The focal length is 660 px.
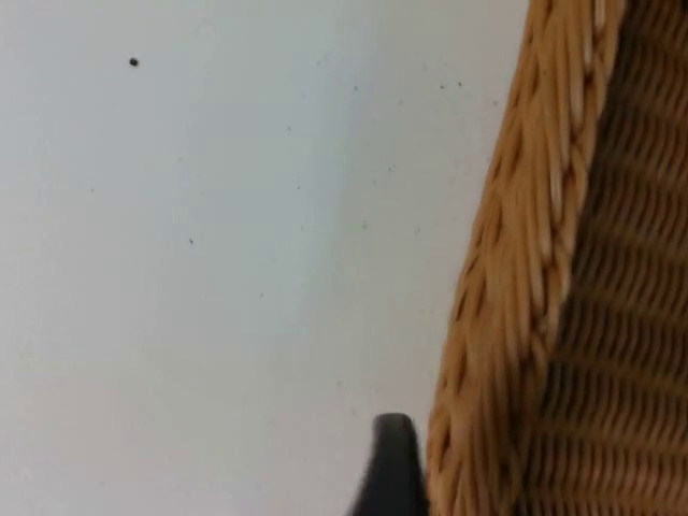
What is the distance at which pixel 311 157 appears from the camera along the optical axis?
0.691 feet

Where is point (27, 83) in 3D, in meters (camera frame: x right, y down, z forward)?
(-0.089, -0.052, 0.184)

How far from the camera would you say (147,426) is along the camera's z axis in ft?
0.64

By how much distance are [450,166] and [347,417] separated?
9.0 centimetres

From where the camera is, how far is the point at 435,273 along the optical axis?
0.22 m

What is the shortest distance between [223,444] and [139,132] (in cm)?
9.7

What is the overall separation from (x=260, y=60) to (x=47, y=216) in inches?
3.08

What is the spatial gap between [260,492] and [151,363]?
5.3cm

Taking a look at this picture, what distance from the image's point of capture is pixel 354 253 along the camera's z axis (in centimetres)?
21.4

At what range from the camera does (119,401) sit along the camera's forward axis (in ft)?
0.63

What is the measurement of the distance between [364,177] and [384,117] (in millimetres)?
21

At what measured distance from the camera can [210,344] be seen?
201mm

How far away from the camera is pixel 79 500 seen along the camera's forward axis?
0.620 feet

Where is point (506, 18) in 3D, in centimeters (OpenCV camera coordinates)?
(5.3, -8.4, 22.3)

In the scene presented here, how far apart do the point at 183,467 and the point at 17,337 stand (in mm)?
60

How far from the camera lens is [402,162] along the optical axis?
21.7 centimetres

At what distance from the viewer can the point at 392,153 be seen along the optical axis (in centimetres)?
21.6

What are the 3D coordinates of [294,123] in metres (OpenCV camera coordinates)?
(-0.017, -0.047, 0.209)
